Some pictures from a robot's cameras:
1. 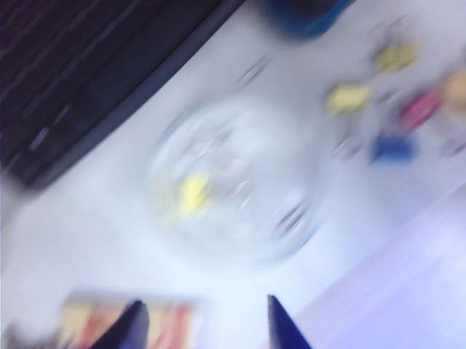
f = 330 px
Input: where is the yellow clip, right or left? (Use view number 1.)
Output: right
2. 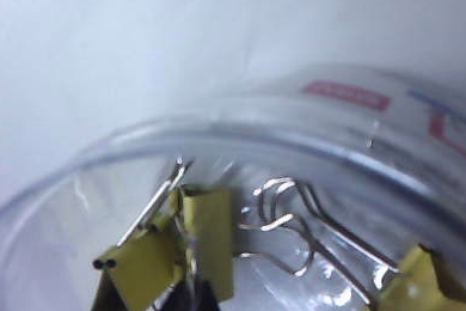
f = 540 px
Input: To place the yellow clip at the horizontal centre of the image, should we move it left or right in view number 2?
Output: right
